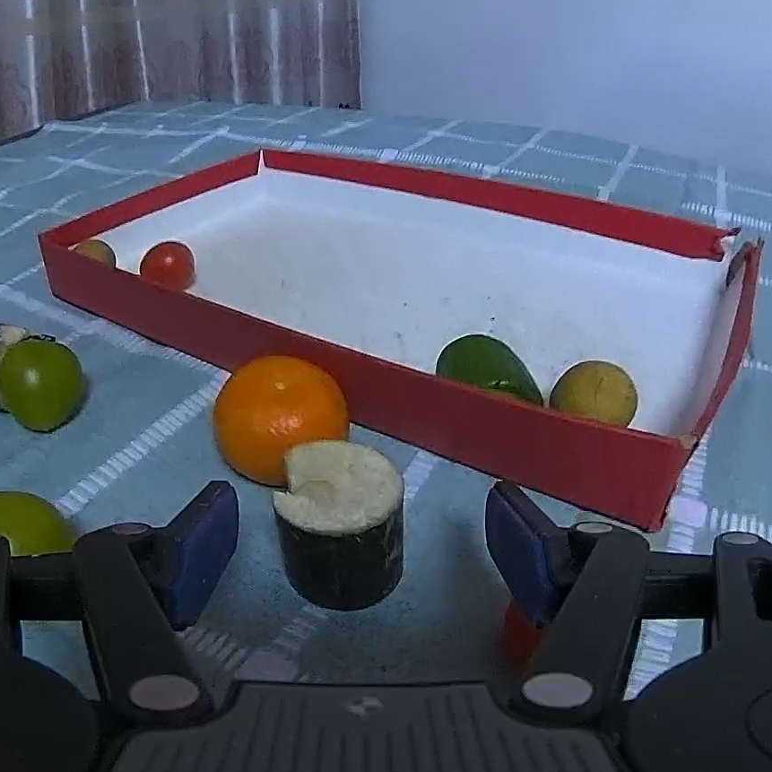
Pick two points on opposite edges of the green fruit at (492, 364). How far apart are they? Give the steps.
Actual span ≈ 3.2 cm
Edge pixels: (442, 350), (531, 375)
Span in pixels = sqrt((531 - 442)^2 + (375 - 350)^2) = 92 px
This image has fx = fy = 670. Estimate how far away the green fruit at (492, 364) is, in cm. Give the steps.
Distance = focal length * actual span / span in pixels = 670 * 3.2 / 92 = 23.3 cm
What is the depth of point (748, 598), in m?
0.07
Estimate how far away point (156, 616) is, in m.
0.07
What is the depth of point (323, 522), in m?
0.16
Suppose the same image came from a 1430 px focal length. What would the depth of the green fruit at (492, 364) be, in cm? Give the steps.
Distance = focal length * actual span / span in pixels = 1430 * 3.2 / 92 = 49.7 cm
